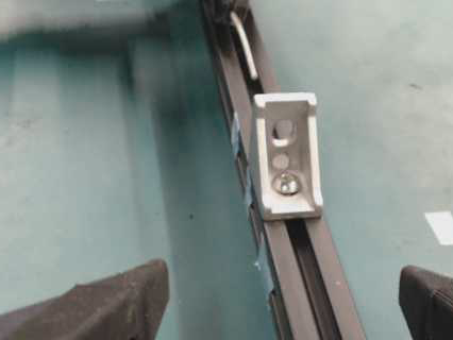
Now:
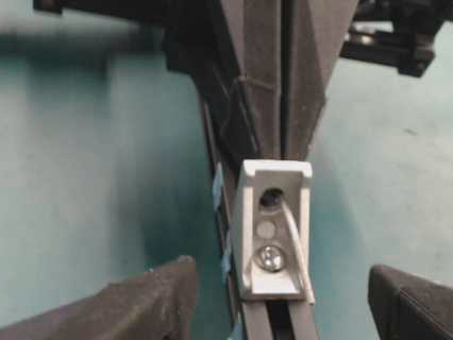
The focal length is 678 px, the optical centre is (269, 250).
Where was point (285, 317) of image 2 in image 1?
[303, 232]
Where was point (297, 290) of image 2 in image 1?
[312, 208]
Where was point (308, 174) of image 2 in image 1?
[314, 103]
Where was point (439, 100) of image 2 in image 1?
[441, 57]
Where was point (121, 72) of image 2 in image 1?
[143, 54]
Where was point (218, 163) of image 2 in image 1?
[234, 113]
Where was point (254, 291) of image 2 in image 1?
[274, 212]
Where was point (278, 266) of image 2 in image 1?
[293, 189]
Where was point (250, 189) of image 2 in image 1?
[262, 120]
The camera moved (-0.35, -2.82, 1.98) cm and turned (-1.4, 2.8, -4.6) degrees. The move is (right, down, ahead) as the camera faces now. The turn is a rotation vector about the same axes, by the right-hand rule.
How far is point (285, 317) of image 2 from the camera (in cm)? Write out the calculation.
In image 1: (303, 232)
Lens distortion: small
Corrected for the turn = (303, 232) rotated by (1.4, -2.8, 4.6) degrees = (272, 217)
Disparity in y = 217 - 317 = -100 px
Pixels from centre = 217 - 250 = -33 px
Depth = (focal length * move down - pixels from centre * move ahead) / disparity = (678 * (-2.82) - (-33) * 1.98) / (-100) = (-1911.96 - (-65.34)) / (-100) = -1846.62 / (-100) = 18.5 cm
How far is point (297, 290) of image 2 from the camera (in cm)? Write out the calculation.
In image 1: (312, 208)
Lens distortion: small
Corrected for the turn = (312, 208) rotated by (1.4, -2.8, 4.6) degrees = (283, 194)
Disparity in y = 194 - 290 = -96 px
Pixels from centre = 194 - 250 = -56 px
Depth = (focal length * move down - pixels from centre * move ahead) / disparity = (678 * (-2.82) - (-56) * 1.98) / (-96) = (-1911.96 - (-110.88)) / (-96) = -1801.08 / (-96) = 18.8 cm
